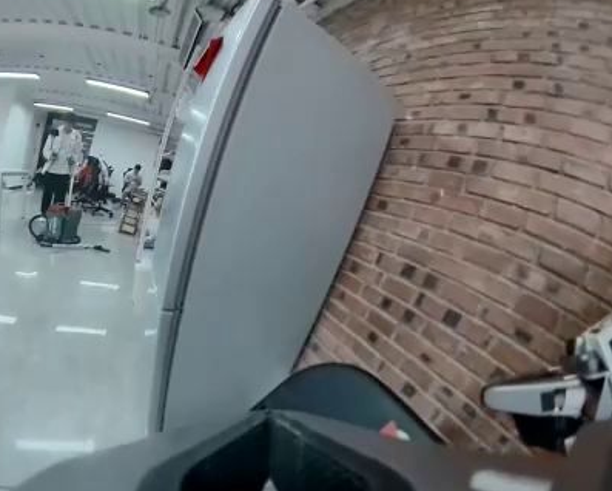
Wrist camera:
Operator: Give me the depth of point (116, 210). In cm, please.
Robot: Around 287.3cm.
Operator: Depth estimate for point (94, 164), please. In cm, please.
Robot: Around 254.7cm.
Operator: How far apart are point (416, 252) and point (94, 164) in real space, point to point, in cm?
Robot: Around 397.7cm.
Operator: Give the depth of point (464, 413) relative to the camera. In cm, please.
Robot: Around 44.8cm.
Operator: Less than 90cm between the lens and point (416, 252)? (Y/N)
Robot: Y.
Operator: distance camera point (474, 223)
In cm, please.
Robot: Around 58.3cm.
